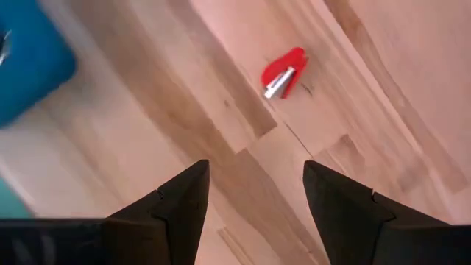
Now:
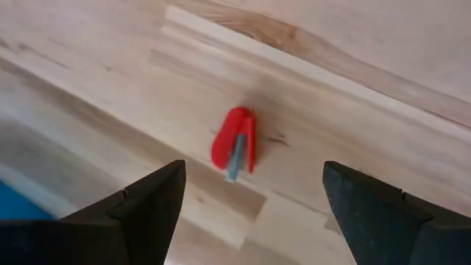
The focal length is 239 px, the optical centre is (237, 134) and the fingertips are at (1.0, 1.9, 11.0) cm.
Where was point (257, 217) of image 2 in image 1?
[262, 137]
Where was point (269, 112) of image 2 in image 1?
[313, 68]
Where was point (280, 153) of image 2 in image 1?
[303, 99]
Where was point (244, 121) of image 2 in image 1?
[299, 61]
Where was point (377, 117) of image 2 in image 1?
[376, 109]
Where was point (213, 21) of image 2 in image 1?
out of view
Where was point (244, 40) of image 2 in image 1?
[325, 9]
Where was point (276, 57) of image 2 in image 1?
[339, 35]
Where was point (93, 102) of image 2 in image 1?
out of view
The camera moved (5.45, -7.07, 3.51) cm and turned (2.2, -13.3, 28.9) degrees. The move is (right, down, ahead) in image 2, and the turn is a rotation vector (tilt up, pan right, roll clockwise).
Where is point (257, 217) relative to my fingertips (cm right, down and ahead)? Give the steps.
Same point in image 1: (262, 137)
Lens distortion: small
With the camera's turn undone = (262, 137) rotated by (-2.2, 13.3, -28.9) degrees = (319, 119)
Shift in y = 119 − 217 = -98 px
Pixels from centre = 119 − 134 = -15 px
Depth = (focal length × move down − pixels from centre × move ahead) / shift = (239 × (-7.07) − (-15) × 3.51) / (-98) = (-1689.73 − (-52.65)) / (-98) = -1637.08 / (-98) = 16.7 cm
Right of the camera = (x − centre x) × depth / focal length = (257 − 237) × 16.7 / 239 = 1.4 cm
Down from the camera = (y − centre y) × depth / focal length = (217 − 134) × 16.7 / 239 = 5.8 cm
Offset = (right, down, depth) − fingertips = (1.4, 5.8, 16.7) − (1.0, 1.9, 11.0) = (0.4, 3.9, 5.7) cm
Would the fingertips close on that exact spot? no
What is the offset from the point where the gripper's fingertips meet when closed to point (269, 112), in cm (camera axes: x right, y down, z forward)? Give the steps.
Same point in image 1: (313, 68)
Lens distortion: small
With the camera's turn undone = (313, 68) rotated by (-2.2, 13.3, -28.9) degrees = (332, 27)
Shift in y = 27 − 112 = -85 px
Pixels from centre = 27 − 134 = -107 px
Depth = (focal length × move down − pixels from centre × move ahead) / shift = (239 × (-7.07) − (-107) × 3.51) / (-85) = (-1689.73 − (-375.57)) / (-85) = -1314.16 / (-85) = 15.5 cm
Right of the camera = (x − centre x) × depth / focal length = (269 − 237) × 15.5 / 239 = 2.1 cm
Down from the camera = (y − centre y) × depth / focal length = (112 − 134) × 15.5 / 239 = -1.4 cm
Offset = (right, down, depth) − fingertips = (2.1, -1.4, 15.5) − (1.0, 1.9, 11.0) = (1.1, -3.3, 4.5) cm
Would the fingertips close on that exact spot? no
